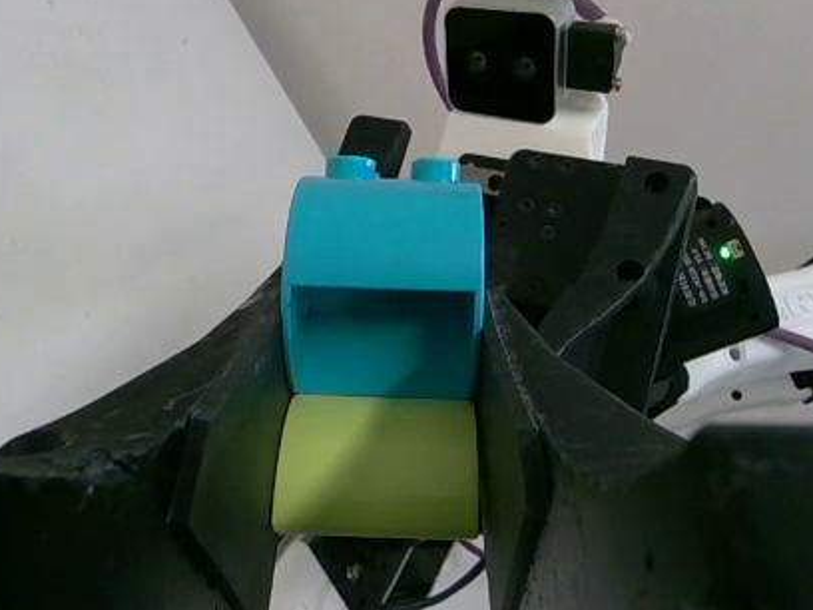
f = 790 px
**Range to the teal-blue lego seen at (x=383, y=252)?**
Roughly 12.5 cm from the viewpoint.

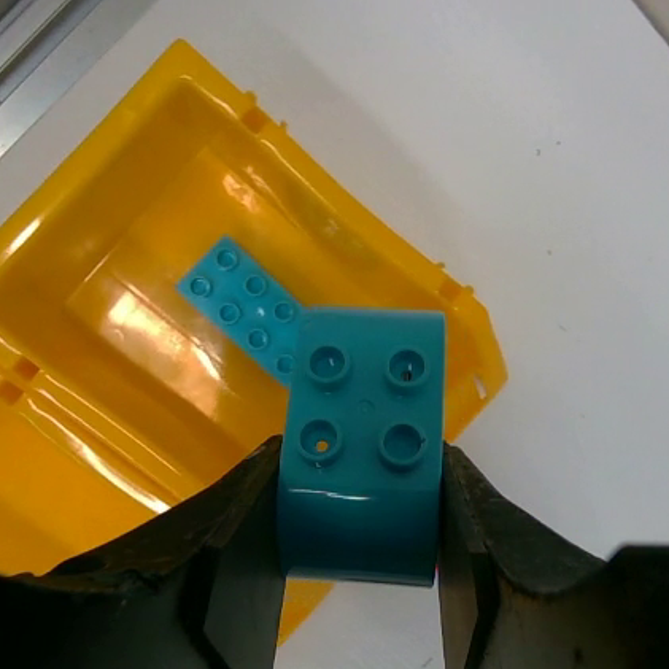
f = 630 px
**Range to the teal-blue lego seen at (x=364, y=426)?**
Roughly 12.4 cm from the viewpoint.

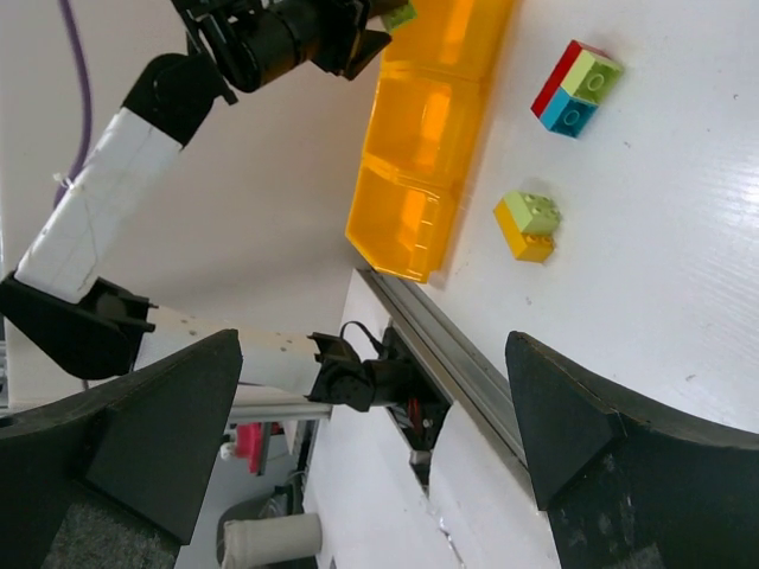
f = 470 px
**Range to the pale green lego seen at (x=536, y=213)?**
Roughly 40.6 cm from the viewpoint.

